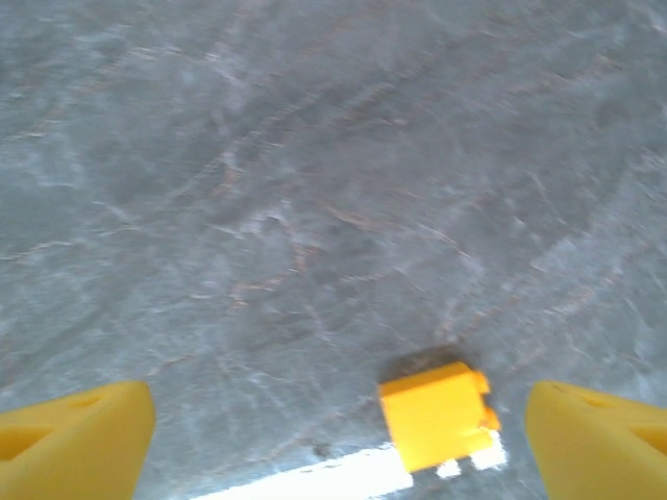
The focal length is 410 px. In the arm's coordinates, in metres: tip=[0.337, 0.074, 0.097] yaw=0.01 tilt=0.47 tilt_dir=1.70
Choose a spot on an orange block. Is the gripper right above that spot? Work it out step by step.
Orange block: at (436, 415)
Where the gripper would land: (349, 331)
Offset right in the picture: about 0.035 m
Offset up in the picture: about -0.029 m
Picture right, in the arm's axes = (cos(yaw), sin(yaw)) = (cos(0.01), sin(0.01)) = (1.000, 0.010)
Picture up, in the arm's axes = (-sin(yaw), cos(yaw)) = (-0.010, 1.000)
Move = offset right * picture right + offset up * picture up = 0.035 * (1.000, 0.010) + (-0.029) * (-0.010, 1.000) = (0.035, -0.029) m
Target = tip + move = (0.337, 0.074) + (0.035, -0.029) = (0.372, 0.045) m
Distance to move = sqrt(0.035^2 + (-0.029)^2) = 0.045 m
Lined up (within 0.02 m)? 0.045 >= 0.02, so no
